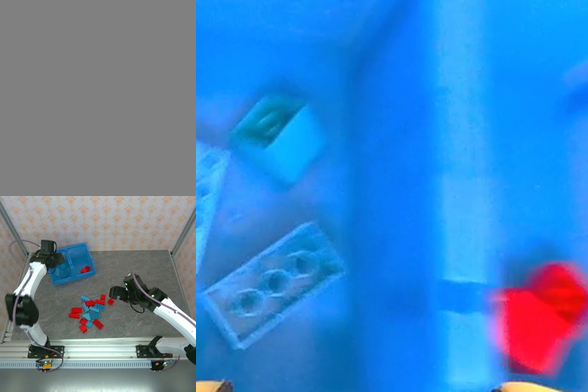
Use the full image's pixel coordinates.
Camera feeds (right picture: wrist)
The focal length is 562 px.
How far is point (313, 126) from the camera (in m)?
0.301
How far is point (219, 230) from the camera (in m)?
0.293
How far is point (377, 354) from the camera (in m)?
0.264
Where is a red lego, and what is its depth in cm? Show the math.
Location: (545, 314)
Edges: (513, 287), (570, 344)
Apparent span = √((570 − 513)² + (344 − 287)²) = 81 px
Real span ≈ 4.4 cm
Depth = focal length × real span / apparent span = 562 × 4.4 / 81 = 30.5 cm
